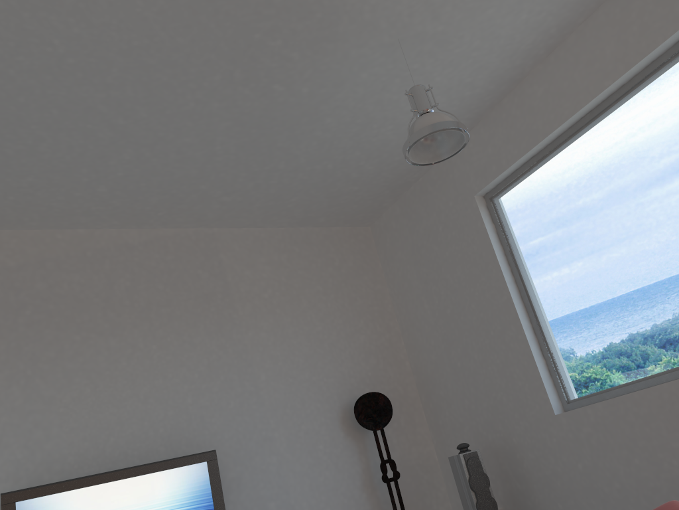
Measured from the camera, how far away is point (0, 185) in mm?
3984

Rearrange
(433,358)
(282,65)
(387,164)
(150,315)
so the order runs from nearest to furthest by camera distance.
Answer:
(282,65)
(150,315)
(387,164)
(433,358)

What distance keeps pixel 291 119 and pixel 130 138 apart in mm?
1076

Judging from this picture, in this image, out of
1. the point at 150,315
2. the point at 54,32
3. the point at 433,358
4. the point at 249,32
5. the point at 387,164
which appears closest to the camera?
the point at 54,32

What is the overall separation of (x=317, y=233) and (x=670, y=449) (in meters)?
3.49

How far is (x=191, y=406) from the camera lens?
4565 mm

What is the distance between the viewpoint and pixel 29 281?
4427 mm

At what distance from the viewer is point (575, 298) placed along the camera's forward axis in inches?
164

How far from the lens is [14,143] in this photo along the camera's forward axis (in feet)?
11.9

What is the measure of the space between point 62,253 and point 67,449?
1.50m

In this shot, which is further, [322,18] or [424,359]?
[424,359]

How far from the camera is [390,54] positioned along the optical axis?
372 centimetres

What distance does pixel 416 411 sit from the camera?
547cm

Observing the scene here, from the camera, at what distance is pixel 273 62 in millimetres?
3525

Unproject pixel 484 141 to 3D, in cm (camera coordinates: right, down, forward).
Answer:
(116, -91, 472)

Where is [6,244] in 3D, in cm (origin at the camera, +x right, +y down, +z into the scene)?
(-253, -8, 447)

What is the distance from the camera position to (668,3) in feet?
11.2

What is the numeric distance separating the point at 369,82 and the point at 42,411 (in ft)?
10.5

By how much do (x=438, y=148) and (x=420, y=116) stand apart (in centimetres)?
27

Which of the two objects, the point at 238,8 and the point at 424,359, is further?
the point at 424,359

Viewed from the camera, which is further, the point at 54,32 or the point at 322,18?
the point at 322,18

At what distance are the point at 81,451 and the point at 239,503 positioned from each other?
1195 mm

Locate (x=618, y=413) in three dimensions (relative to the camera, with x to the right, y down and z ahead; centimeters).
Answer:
(179, 101, 377)
